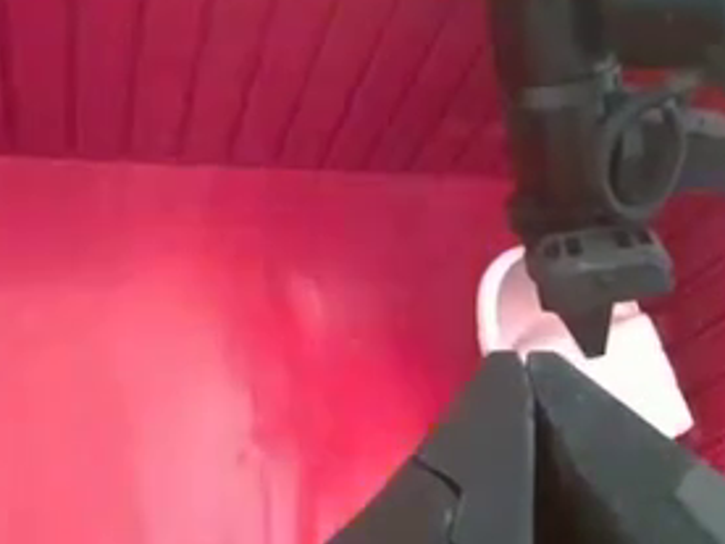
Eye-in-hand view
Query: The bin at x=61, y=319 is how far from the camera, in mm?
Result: Around 506 millimeters
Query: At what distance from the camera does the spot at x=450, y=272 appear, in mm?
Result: Around 608 millimeters
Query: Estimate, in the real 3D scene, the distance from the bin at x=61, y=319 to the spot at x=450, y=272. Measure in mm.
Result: Around 257 millimeters
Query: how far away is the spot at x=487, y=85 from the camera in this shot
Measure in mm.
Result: Around 543 millimeters
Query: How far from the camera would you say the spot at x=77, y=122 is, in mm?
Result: Around 517 millimeters
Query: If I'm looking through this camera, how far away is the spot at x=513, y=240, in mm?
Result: Around 638 millimeters
